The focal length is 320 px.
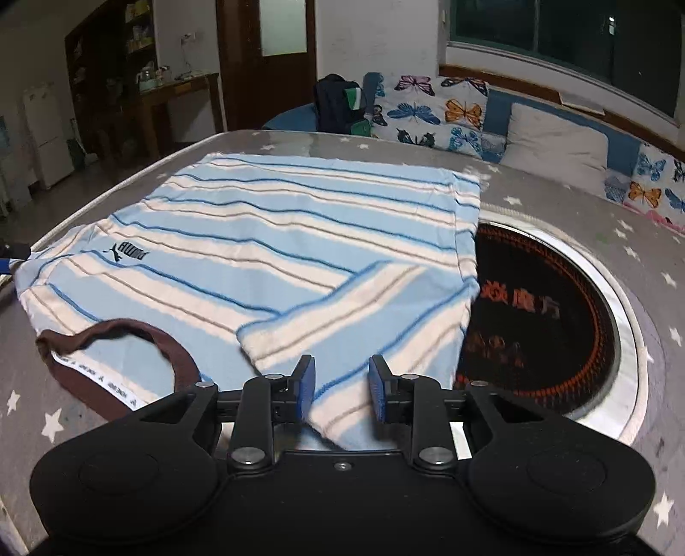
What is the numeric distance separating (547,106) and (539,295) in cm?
174.8

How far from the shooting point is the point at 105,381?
0.161 metres

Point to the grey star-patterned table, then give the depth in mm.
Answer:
(600, 214), 361 mm

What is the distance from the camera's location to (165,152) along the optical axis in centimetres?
274.8

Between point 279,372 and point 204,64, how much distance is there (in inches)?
114.90

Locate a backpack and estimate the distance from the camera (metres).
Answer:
[334, 107], 1.264 metres

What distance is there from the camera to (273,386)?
9.9 cm

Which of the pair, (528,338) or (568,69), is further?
(568,69)

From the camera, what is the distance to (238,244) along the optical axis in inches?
10.71

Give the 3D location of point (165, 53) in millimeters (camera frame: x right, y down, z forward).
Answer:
(-1662, -2160, 2051)

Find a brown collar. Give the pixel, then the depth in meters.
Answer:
[129, 342], 0.188 meters

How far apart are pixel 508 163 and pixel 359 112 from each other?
78.2 centimetres

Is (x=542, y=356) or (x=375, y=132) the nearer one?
(x=542, y=356)

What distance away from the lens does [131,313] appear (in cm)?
20.6

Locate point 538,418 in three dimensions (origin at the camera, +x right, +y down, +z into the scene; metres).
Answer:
(0.051, 0.035, 0.068)

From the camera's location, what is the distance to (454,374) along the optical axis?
0.176 m

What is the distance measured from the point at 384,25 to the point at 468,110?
799 millimetres

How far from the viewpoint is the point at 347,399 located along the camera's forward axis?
0.531 ft

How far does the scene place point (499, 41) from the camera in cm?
169.8

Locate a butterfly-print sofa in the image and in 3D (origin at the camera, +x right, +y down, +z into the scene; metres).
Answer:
[450, 116], at (0.554, -0.886, 1.449)

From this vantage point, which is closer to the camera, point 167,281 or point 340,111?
point 167,281
